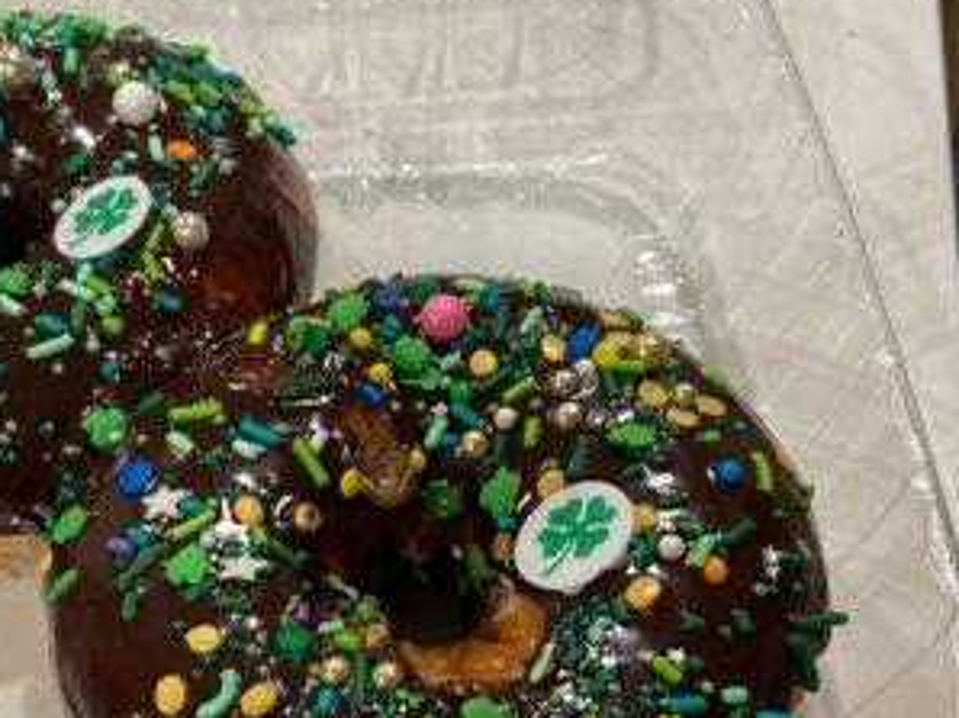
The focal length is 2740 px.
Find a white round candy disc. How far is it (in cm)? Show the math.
Pixel: (574, 536)
Endpoints: (522, 577), (625, 497)
Apparent span = √((625 − 522)² + (577 − 497)²) = 130 px
Physical span ≈ 1.6 cm
Distance from the camera = focal length × physical span ÷ apparent span = 2740 × 1.6 ÷ 130 = 33.7 cm
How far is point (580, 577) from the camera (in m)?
0.334
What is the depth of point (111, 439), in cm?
35.4
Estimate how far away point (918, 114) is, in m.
0.416
